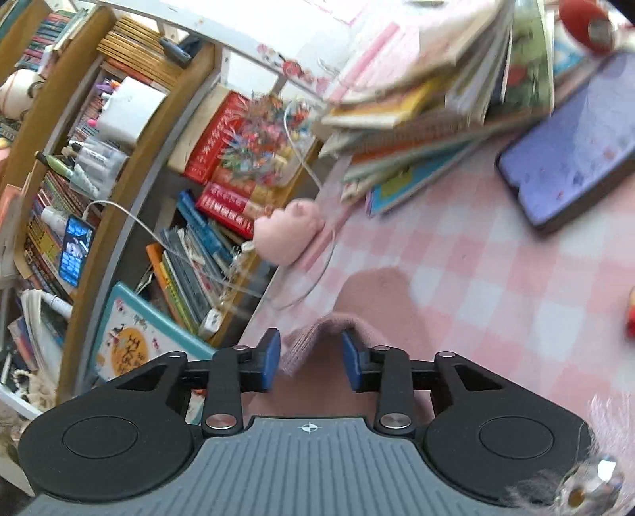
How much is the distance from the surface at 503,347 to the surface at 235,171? 52.5 centimetres
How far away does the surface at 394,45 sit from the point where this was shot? 26.6 centimetres
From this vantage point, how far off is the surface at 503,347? 12.2 centimetres
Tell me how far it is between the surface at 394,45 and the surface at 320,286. 30.4 centimetres
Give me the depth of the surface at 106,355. 50.7 centimetres
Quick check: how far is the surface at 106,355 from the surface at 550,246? 71.2 centimetres
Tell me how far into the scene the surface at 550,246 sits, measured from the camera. 11.8 centimetres
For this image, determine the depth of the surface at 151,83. 42.0 centimetres
